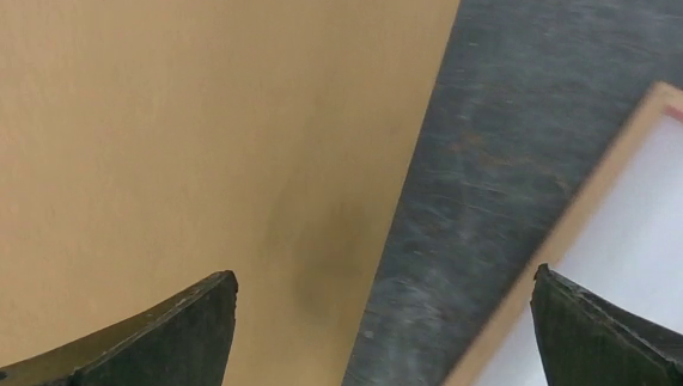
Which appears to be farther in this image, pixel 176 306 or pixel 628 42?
pixel 628 42

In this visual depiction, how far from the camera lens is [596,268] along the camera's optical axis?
0.369 m

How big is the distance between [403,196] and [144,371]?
0.344 metres

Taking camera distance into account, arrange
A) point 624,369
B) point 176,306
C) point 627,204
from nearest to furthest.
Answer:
point 624,369 → point 176,306 → point 627,204

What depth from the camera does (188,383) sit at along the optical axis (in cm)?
11.3

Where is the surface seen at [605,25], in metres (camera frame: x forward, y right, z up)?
(0.421, 0.222, 0.141)

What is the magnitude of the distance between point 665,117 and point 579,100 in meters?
0.065

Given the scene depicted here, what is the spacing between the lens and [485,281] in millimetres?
389

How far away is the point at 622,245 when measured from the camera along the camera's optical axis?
0.368 metres

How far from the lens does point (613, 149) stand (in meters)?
0.391

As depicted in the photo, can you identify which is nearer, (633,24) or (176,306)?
(176,306)

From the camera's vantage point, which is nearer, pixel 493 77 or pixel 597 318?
pixel 597 318

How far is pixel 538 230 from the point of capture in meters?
0.389

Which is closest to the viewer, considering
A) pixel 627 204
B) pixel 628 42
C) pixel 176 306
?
pixel 176 306

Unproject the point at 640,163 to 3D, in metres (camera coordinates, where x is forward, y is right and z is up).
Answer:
(0.380, 0.231, 0.023)

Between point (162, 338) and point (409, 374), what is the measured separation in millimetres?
316

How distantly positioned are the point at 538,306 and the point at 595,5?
38.6 cm

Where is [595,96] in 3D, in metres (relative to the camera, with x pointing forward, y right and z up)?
(0.407, 0.207, 0.079)

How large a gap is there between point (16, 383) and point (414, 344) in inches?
13.53

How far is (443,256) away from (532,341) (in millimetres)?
93

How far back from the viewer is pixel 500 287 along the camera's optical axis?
0.384m

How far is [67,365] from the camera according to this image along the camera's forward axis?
0.083 metres

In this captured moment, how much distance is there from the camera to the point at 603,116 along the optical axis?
0.401 metres
